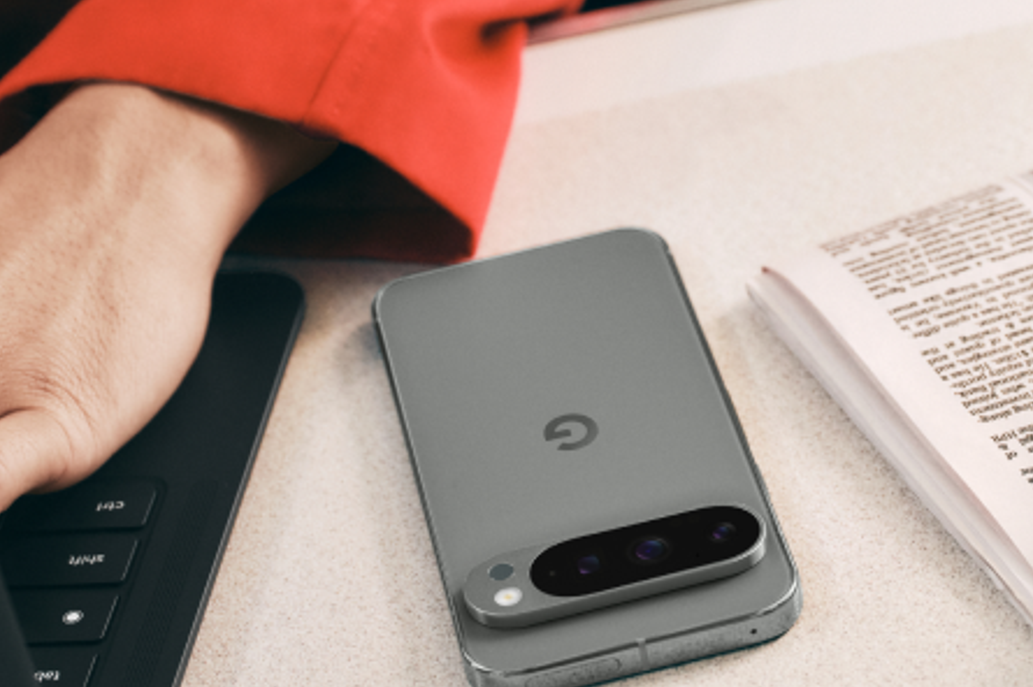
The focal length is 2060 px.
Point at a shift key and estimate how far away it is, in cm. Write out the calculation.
Position in the image: (66, 560)
Endpoints: (1, 562), (133, 558)
Span in pixels = √((133 − 1)² + (562 − 558)²) = 132 px
True span ≈ 3.7 cm
Distance = focal length × true span / span in pixels = 2060 × 3.7 / 132 = 57.7 cm
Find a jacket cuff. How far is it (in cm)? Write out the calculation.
Position in the image: (309, 84)
Endpoints: (54, 29), (504, 145)
Span in pixels = √((504 − 54)² + (145 − 29)²) = 465 px
True span ≈ 15.7 cm
Distance = focal length × true span / span in pixels = 2060 × 15.7 / 465 = 69.6 cm
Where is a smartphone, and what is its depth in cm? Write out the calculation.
Position in the image: (579, 467)
Endpoints: (490, 258), (667, 662)
Span in pixels = √((667 − 490)² + (662 − 258)²) = 441 px
True span ≈ 12.4 cm
Distance = focal length × true span / span in pixels = 2060 × 12.4 / 441 = 57.9 cm
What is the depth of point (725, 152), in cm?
70.9
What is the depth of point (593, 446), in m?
0.581
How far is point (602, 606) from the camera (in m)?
0.540
